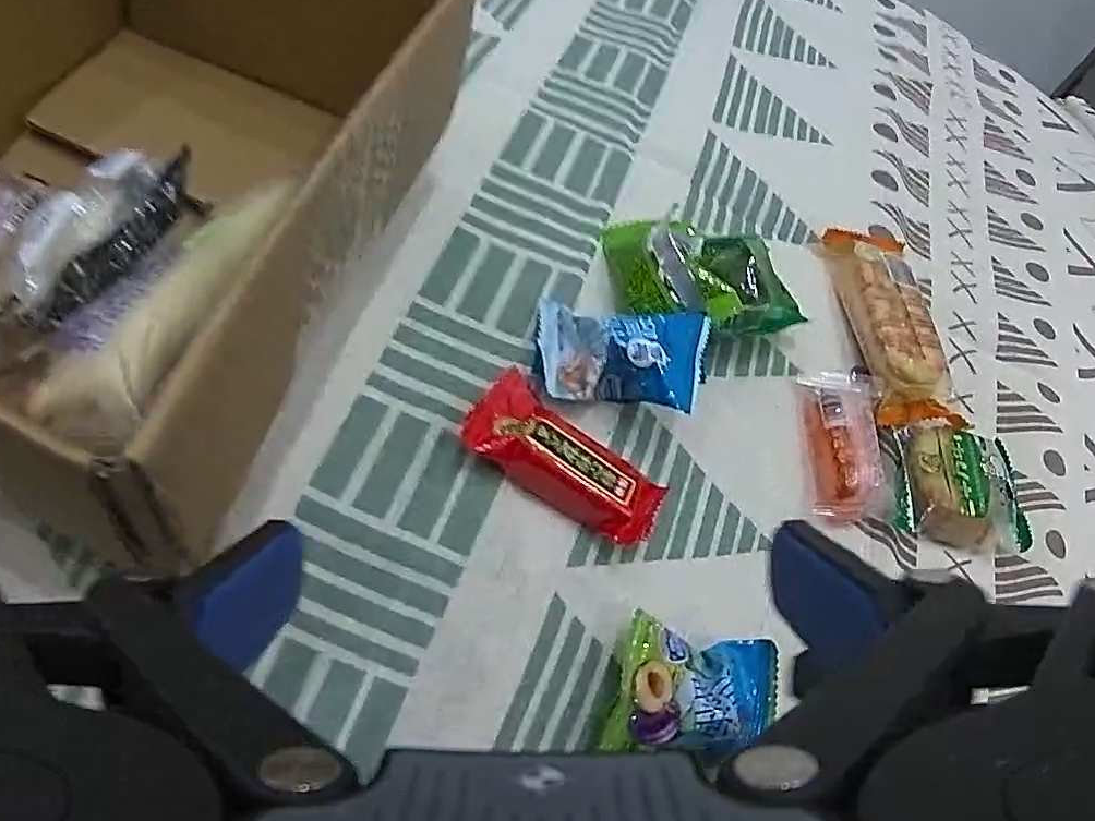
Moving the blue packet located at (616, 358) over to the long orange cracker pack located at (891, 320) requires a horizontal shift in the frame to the right.
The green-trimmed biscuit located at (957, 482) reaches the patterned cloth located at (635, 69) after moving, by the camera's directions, 12.3 centimetres to the left, 19.7 centimetres up and 10.1 centimetres forward.
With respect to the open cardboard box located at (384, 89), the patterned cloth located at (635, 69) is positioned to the right in the frame.
